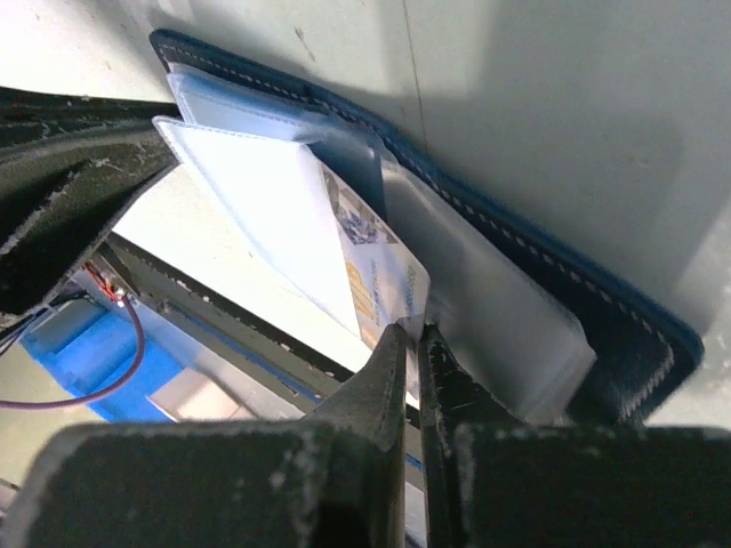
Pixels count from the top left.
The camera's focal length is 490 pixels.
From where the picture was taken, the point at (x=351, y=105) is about 11.5 cm away.
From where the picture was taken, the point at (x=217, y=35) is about 13.0 cm away.
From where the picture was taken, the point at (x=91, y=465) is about 3.5 cm away.
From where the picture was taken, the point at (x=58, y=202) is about 15.6 cm away.
